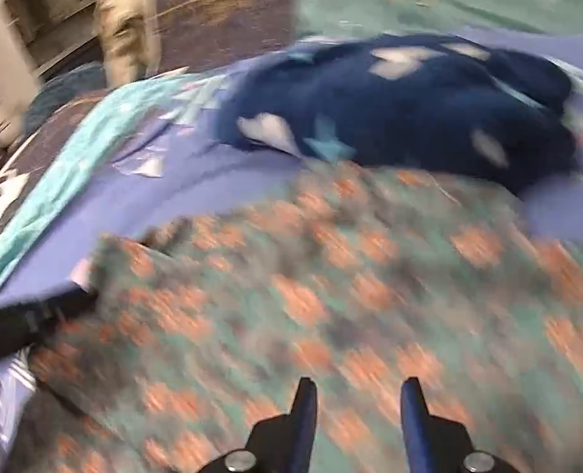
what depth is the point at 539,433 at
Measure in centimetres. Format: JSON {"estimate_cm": 11.8}
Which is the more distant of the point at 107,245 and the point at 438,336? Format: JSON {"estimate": "point at 107,245"}
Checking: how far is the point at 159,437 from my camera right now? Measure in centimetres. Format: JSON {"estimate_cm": 18.3}
